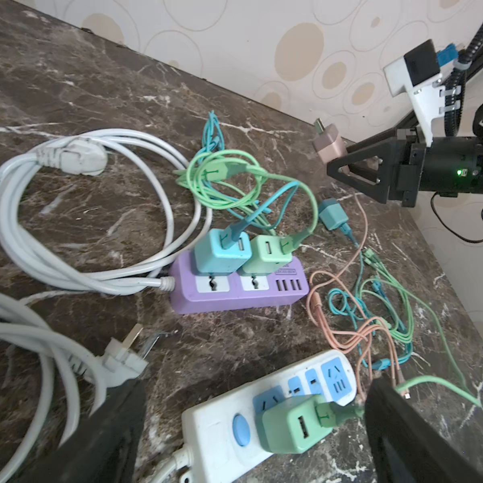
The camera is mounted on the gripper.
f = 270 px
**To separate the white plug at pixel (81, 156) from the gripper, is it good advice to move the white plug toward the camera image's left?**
Yes.

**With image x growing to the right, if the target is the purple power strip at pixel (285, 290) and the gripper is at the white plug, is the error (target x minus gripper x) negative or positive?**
Positive.

